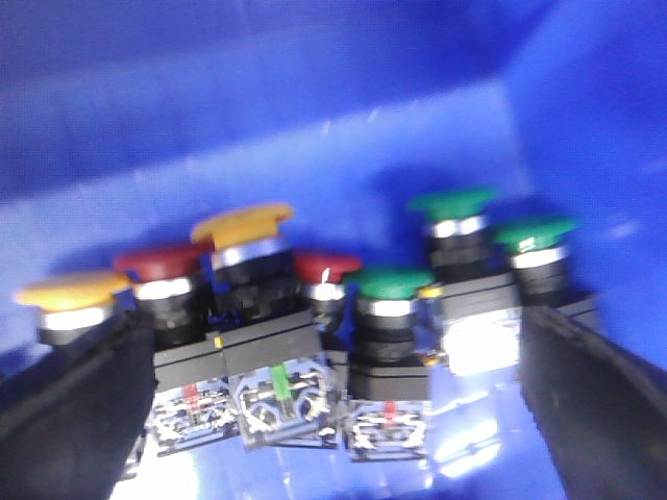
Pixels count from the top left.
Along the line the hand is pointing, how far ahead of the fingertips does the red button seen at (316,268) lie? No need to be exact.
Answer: Depth-wise, along the approach, the red button seen at (316,268) lies in front of the fingers by 8 cm.
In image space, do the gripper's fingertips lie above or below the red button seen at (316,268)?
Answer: The gripper's fingertips appear below the red button seen at (316,268) in the 2D image.
